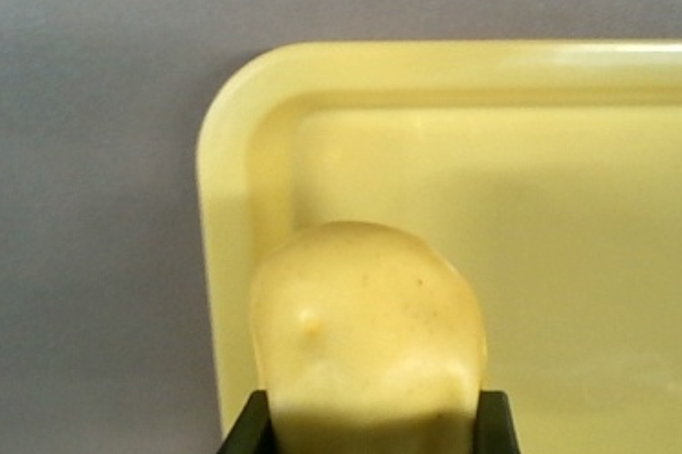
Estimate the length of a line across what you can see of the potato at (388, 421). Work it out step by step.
Actual size ≈ 4.0 cm
Edge pixels: (275, 432), (474, 414)
Size in pixels = √((474 − 275)² + (432 − 414)²) = 200 px
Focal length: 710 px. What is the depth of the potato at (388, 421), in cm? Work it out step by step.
Depth = focal length × actual size ÷ size in pixels = 710 × 4.0 ÷ 200 = 14.2 cm
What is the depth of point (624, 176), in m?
0.25
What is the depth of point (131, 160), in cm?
24.2
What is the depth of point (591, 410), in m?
0.27
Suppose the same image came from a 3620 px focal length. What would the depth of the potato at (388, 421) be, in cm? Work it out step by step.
Depth = focal length × actual size ÷ size in pixels = 3620 × 4.0 ÷ 200 = 72.4 cm
